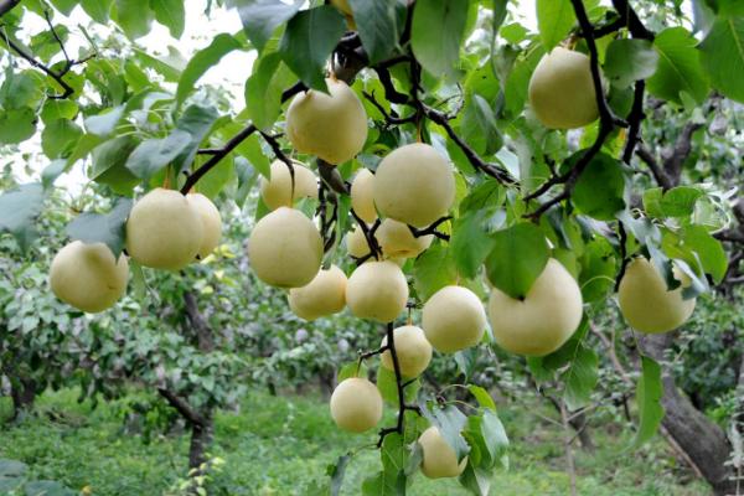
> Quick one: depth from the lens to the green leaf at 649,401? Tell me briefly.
About 1148 mm.
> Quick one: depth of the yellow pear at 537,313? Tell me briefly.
About 1003 mm.
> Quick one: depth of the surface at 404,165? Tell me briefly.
About 1078 mm.
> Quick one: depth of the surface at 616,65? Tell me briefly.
About 979 mm.
